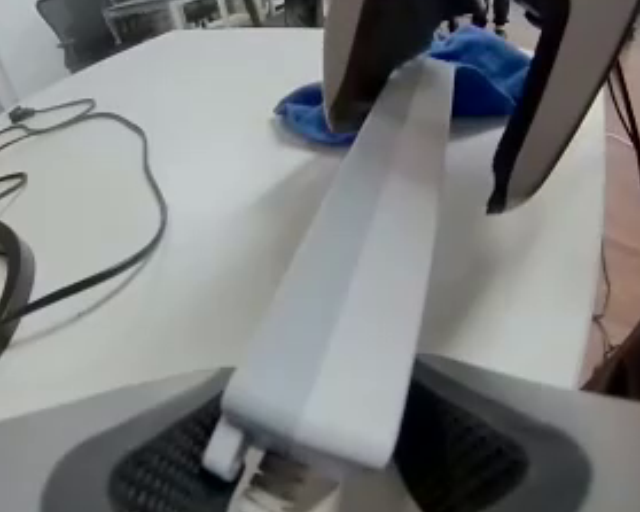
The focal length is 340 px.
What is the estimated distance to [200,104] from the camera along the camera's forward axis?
0.303 meters

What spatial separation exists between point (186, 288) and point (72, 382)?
0.216 ft

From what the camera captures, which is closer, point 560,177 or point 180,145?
point 560,177

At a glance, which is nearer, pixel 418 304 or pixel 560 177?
pixel 418 304

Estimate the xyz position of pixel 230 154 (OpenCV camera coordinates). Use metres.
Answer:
(-0.063, -0.070, 0.230)

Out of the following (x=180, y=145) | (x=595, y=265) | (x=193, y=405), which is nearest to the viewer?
(x=193, y=405)

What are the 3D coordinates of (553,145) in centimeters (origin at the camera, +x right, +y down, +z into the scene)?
(7.6, -3.3, 9.6)

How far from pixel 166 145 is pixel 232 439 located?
0.245 metres

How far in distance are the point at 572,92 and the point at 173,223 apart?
196 mm

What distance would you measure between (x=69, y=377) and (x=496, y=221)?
207mm

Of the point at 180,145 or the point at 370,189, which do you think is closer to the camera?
the point at 370,189

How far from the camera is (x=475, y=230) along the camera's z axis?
0.157m

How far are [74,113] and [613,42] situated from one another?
1.656ft

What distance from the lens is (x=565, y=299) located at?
12.6cm

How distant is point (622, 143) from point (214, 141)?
201.6 centimetres

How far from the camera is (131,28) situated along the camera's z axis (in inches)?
90.71

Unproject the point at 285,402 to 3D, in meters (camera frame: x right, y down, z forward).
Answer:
(-0.007, 0.030, 0.068)

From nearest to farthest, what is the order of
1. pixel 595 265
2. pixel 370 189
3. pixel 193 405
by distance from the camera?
pixel 193 405 → pixel 370 189 → pixel 595 265

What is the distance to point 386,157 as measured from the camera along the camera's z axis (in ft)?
0.378

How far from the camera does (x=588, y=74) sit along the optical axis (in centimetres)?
8.2

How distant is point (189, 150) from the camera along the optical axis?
0.799 ft

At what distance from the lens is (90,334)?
14.5cm

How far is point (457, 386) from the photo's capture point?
0.078m
